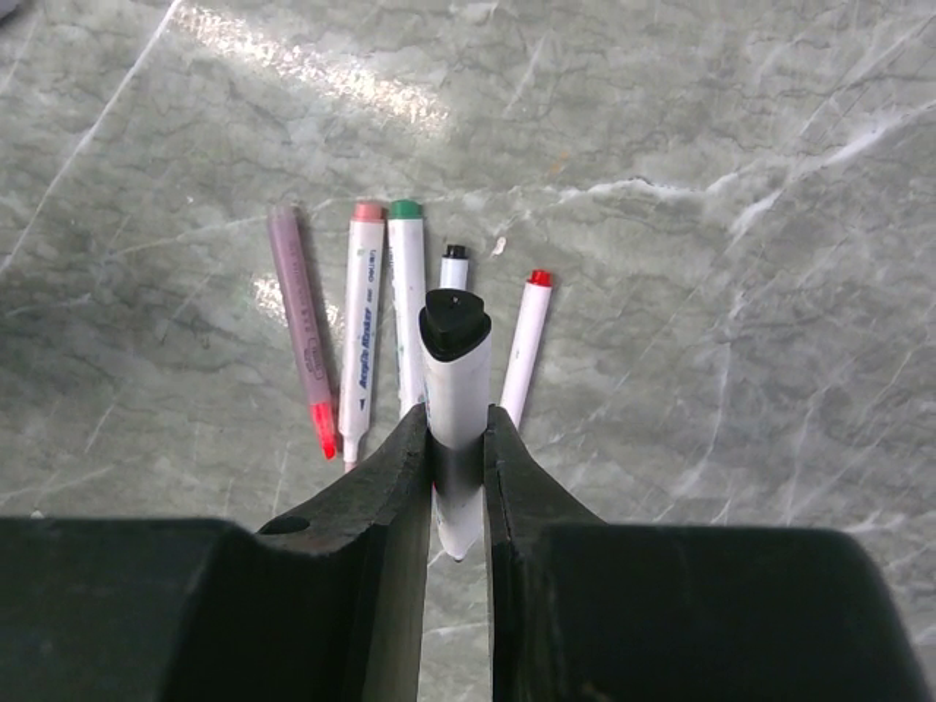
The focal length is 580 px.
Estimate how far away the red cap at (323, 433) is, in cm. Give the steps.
Physical size ≈ 2.4 cm
Edges: (319, 404), (328, 457)
Size in the image = √((328 − 319)² + (457 − 404)²) = 54 px
Distance from the camera = focal length × physical size / size in the image = 580 × 2.4 / 54 = 25.8 cm
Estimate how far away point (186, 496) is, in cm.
26.5
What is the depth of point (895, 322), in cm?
20.6
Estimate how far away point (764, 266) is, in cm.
20.9
